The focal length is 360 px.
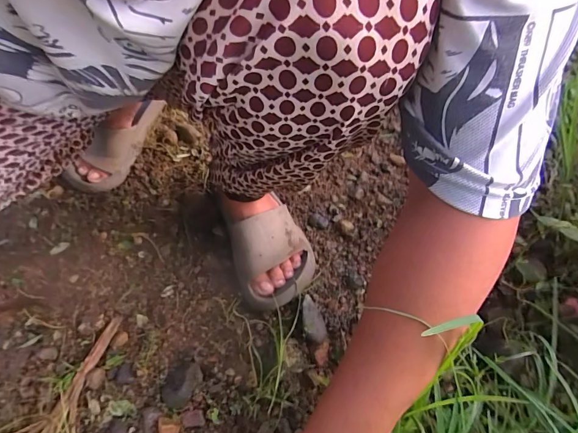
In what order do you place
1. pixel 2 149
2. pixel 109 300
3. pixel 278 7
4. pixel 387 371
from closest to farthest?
1. pixel 278 7
2. pixel 387 371
3. pixel 2 149
4. pixel 109 300

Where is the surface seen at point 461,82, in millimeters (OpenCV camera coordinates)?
(89, -69, 190)

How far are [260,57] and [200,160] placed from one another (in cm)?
49.0

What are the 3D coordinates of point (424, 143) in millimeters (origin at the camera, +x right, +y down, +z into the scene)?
(81, -44, 221)

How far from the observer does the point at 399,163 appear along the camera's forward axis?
0.652m

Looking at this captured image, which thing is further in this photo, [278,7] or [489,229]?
[489,229]

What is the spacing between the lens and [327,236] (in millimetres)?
567

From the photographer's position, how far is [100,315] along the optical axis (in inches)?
19.19

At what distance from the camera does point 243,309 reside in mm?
488

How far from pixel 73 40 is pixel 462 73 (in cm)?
21.6

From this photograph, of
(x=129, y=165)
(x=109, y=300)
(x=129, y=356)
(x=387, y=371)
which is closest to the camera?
(x=387, y=371)

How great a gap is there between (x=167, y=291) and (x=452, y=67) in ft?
1.463

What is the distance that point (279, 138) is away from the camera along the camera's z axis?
23.4 centimetres

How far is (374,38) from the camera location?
0.559 ft

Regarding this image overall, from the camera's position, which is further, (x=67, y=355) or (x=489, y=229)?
(x=67, y=355)

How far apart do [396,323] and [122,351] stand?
373 millimetres

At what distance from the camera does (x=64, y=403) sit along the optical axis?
423 millimetres

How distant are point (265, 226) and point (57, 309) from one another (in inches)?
12.09

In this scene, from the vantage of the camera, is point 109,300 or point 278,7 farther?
point 109,300

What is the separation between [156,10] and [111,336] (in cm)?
41.8

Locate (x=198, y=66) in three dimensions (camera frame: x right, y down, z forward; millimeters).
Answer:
(-49, -82, 202)

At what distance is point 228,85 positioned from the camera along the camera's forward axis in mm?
198

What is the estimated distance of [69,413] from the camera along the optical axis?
0.419 m
